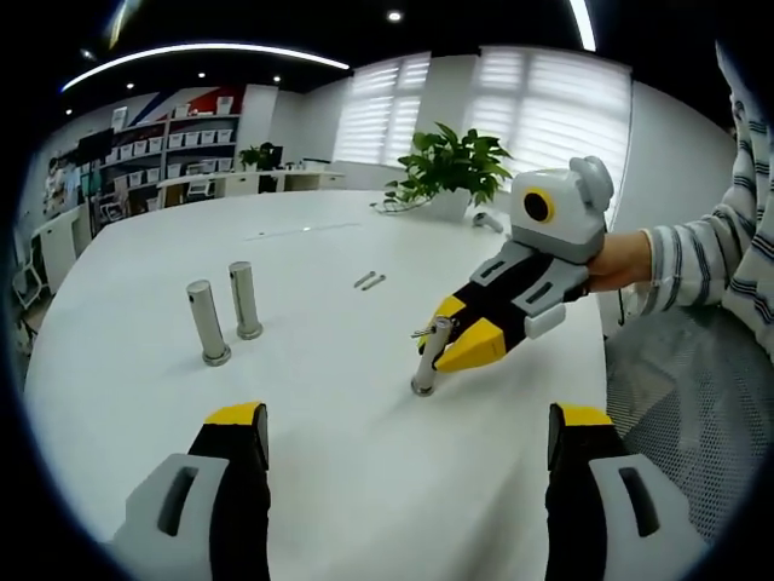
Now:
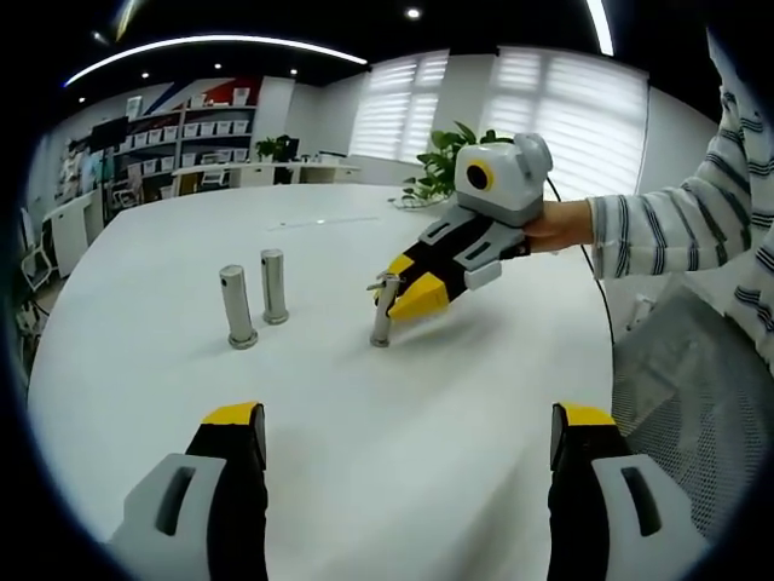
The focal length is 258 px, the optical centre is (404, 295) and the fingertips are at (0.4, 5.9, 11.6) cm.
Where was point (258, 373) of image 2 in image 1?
[233, 389]
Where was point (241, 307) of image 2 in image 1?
[211, 323]
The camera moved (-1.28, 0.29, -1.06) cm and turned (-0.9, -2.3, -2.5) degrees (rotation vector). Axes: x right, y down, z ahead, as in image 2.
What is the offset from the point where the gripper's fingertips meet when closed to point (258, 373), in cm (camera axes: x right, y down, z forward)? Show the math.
Match in image 1: (233, 389)
Lens distortion: too large to triangulate
Depth ~ 16.1 cm
Right of the camera ~ -10.8 cm
Down from the camera ~ 5.7 cm
Offset = (right, down, depth) - fingertips = (-10.8, 5.7, 16.1) - (0.4, 5.9, 11.6) = (-11.2, -0.2, 4.5) cm
Would closing now pinch that exact spot? no
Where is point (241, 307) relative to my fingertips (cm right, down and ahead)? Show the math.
Match in image 1: (211, 323)
Lens distortion: too large to triangulate
Depth ~ 16.6 cm
Right of the camera ~ -12.3 cm
Down from the camera ~ 0.9 cm
Offset = (right, down, depth) - fingertips = (-12.3, 0.9, 16.6) - (0.4, 5.9, 11.6) = (-12.7, -5.0, 5.0) cm
Would closing now pinch that exact spot? no
